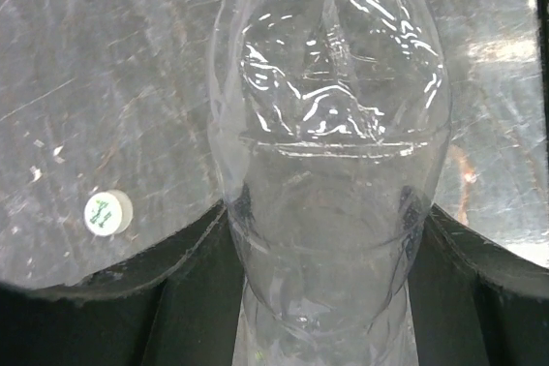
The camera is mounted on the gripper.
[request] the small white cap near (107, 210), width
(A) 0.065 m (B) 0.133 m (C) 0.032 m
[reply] C
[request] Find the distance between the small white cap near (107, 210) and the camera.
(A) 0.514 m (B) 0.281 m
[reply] B
